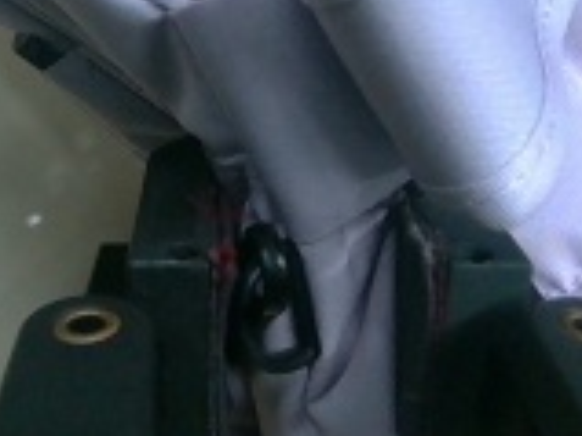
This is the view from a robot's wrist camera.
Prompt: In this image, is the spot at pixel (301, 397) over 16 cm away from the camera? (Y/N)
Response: N

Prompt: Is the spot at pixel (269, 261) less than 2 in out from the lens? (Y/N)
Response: N

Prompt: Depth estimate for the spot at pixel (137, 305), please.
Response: 7.7 cm

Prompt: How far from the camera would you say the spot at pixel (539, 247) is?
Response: 9.6 cm

